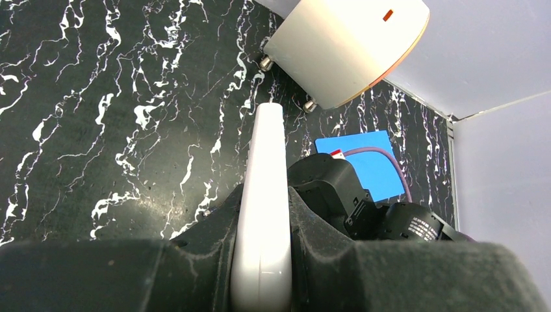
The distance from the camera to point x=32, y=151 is 0.351 m.
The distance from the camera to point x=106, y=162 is 0.391 m.
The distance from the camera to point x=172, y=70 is 0.473 m.
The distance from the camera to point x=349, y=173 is 0.269 m.
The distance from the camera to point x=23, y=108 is 0.357 m.
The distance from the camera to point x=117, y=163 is 0.397 m.
